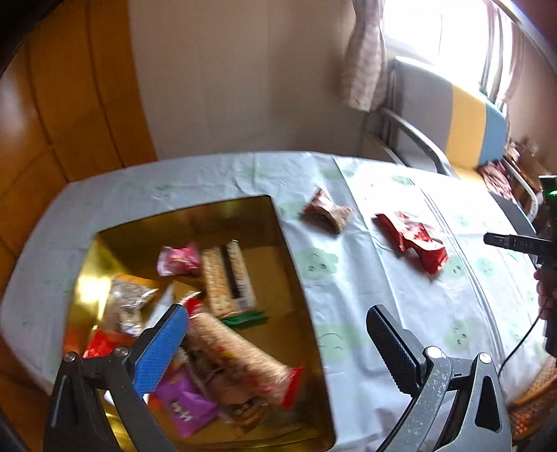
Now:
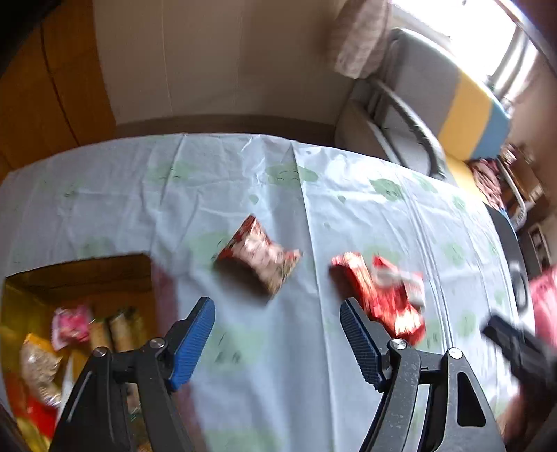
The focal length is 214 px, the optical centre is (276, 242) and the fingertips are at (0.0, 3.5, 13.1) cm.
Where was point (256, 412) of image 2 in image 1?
[342, 306]
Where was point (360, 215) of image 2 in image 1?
[386, 194]
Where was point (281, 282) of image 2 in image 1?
[344, 223]
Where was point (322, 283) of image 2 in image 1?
[369, 226]
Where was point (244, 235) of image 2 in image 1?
[317, 197]
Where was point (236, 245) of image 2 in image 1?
[314, 202]
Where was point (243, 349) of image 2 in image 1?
[326, 262]
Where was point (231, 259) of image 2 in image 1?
[312, 210]
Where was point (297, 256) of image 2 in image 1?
[351, 210]
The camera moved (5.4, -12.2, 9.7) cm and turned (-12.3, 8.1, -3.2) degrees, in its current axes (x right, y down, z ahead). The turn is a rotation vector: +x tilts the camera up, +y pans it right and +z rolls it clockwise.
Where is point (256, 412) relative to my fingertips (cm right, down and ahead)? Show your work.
In image 1: (342, 306)
Lens distortion: too large to triangulate
Estimated depth ~ 14.1 cm
Right of the camera ~ -1.7 cm
Down from the camera ~ 14.7 cm
From the fingertips = (right, down, depth) - fingertips = (-1.7, 14.7, 14.1) - (0.0, 3.5, 13.1) = (-1.7, 11.2, 1.0) cm
If I closed now, would that point be between the fingertips? no
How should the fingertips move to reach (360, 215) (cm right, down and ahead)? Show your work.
In image 1: (386, 194)
Lens distortion: too large to triangulate
Estimated depth ~ 25.6 cm
Right of the camera ~ 10.7 cm
Down from the camera ~ -3.4 cm
From the fingertips = (right, down, depth) - fingertips = (10.7, -3.4, 25.6) - (0.0, 3.5, 13.1) = (10.7, -6.9, 12.5) cm
If I closed now, would that point be between the fingertips? no
